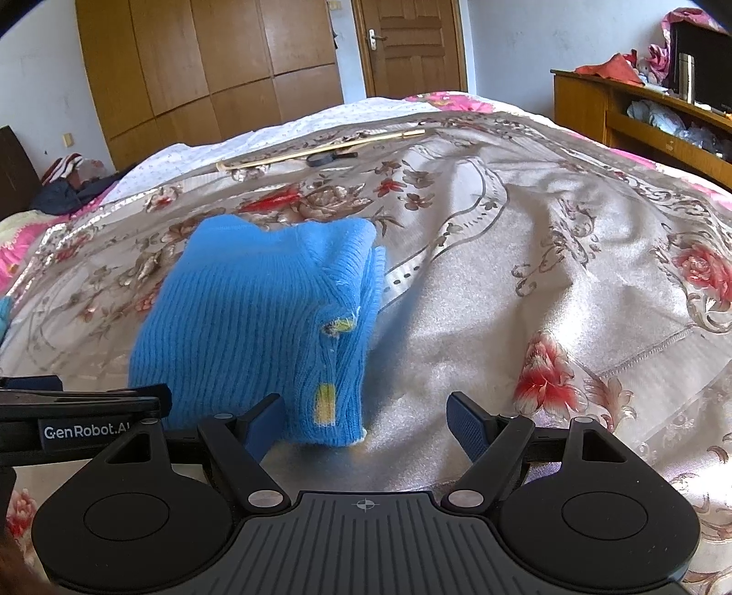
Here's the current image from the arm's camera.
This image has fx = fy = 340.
1. distance from camera to the garment at (x=255, y=320)? Answer in a sentence.
The camera is 19.6cm from the garment at (x=255, y=320).
2. For this image, determine the depth of the spot at pixel (x=197, y=284). Tell me briefly.
Roughly 22.8cm.
3. Pick the farther one: the spot at pixel (x=602, y=407) or the spot at pixel (x=428, y=33). Answer in a sentence.
The spot at pixel (x=428, y=33) is deeper.
4. distance camera the spot at pixel (x=342, y=79)
Tell me briefly.
Around 192.4cm.
5. Along the viewing direction, how far away is the spot at pixel (x=292, y=119)? Answer in a sentence.
The camera is 191.4cm from the spot at pixel (x=292, y=119).
6. Distance of the spot at pixel (x=325, y=332) from the lens? Answer in a sentence.
I'd say 18.4cm.
7. does the spot at pixel (x=244, y=235) exceed 50cm in distance from the camera
Write 1 for yes and 0 for no.
0
8. Next, the distance between the spot at pixel (x=342, y=79) and the spot at pixel (x=244, y=235). Answer in a sentence.
My estimate is 223.4cm.
